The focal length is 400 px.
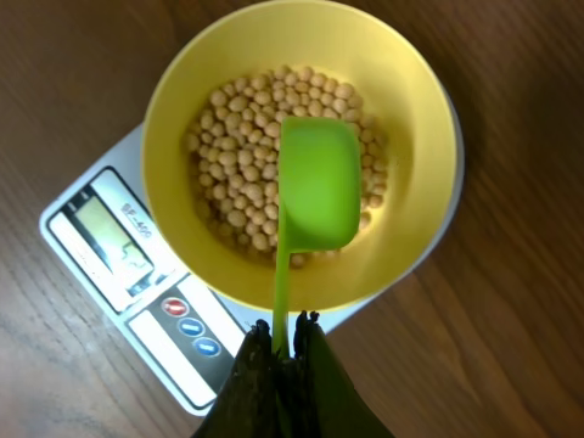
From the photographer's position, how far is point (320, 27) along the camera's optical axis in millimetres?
154

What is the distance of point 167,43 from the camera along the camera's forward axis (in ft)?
0.73

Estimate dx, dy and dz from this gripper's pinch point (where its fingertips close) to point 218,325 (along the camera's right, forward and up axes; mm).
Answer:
(-36, 122, -25)

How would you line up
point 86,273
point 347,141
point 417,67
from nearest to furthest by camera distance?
point 347,141 → point 417,67 → point 86,273

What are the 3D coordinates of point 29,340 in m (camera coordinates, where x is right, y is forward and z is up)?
(-0.163, 0.236, -0.075)

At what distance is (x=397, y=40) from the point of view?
143 mm

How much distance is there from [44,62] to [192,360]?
19.3cm

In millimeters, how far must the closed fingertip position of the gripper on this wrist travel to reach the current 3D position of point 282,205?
42

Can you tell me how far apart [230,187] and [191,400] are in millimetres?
132

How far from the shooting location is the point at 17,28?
8.65 inches

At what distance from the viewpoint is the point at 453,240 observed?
236 millimetres

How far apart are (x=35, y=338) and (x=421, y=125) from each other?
250 mm

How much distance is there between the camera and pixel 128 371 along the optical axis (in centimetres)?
23.9

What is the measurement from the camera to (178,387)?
8.87 inches

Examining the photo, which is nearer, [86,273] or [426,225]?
[426,225]

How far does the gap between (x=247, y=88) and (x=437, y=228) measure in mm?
101

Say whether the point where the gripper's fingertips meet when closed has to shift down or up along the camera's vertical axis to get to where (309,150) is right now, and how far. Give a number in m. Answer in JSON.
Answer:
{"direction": "up", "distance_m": 0.054}

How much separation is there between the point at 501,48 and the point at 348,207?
17.8 cm

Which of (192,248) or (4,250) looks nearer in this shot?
(192,248)

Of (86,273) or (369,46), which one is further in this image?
(86,273)

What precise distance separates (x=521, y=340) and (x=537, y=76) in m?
0.15

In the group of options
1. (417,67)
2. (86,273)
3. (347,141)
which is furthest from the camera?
(86,273)

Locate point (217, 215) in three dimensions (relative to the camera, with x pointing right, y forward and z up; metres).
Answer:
(-0.035, 0.181, 0.001)

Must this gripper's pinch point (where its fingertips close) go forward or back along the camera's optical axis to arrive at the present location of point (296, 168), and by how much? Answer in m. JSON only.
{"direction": "forward", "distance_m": 0.018}

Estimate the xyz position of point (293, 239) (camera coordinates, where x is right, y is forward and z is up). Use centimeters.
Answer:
(0.0, 11.5, -0.6)

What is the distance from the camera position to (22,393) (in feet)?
0.79

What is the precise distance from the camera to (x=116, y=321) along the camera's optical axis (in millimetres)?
222
